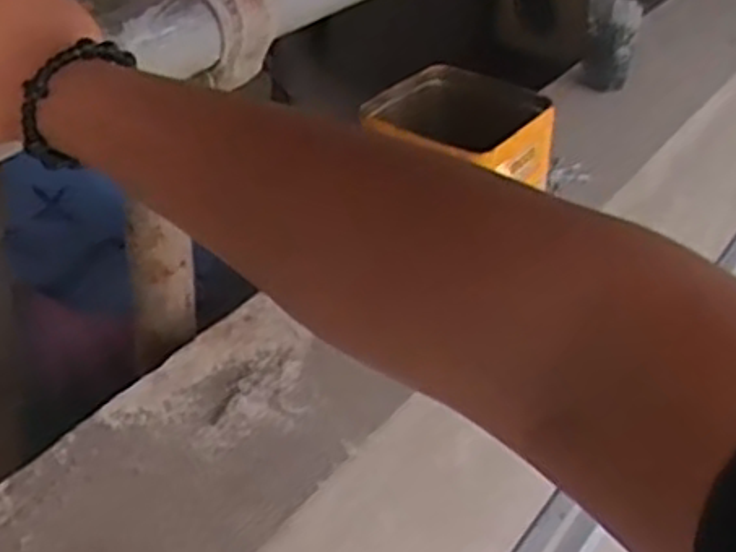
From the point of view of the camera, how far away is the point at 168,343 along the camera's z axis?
734 millimetres

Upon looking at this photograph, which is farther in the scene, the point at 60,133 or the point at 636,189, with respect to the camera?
the point at 636,189

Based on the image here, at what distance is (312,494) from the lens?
56.9 centimetres

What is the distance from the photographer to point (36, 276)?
1.194 m

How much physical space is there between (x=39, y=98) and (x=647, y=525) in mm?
287

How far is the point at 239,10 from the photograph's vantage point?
0.536m

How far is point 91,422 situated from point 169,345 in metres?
0.128

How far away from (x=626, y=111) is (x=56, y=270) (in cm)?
71.0

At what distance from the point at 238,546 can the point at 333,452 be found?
3.47 inches

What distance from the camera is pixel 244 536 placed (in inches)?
21.28

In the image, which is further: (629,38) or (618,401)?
(629,38)

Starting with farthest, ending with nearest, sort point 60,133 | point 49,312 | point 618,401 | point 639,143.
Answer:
1. point 49,312
2. point 639,143
3. point 60,133
4. point 618,401

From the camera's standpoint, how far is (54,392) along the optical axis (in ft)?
4.255

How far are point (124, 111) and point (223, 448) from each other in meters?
0.279

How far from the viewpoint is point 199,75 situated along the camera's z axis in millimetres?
554

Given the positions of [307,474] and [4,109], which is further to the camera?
[307,474]

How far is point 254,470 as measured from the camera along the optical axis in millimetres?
584

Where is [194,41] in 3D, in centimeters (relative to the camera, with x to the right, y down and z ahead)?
(-9.9, -13.4, 53.9)

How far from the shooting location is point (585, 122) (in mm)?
1025

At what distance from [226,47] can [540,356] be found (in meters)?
0.323

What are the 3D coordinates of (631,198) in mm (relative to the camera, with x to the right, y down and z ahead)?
(293, -86, 1038)

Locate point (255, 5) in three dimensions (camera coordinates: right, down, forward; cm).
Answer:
(-6.5, -15.7, 54.3)

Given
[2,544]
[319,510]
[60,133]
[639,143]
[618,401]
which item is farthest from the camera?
[639,143]
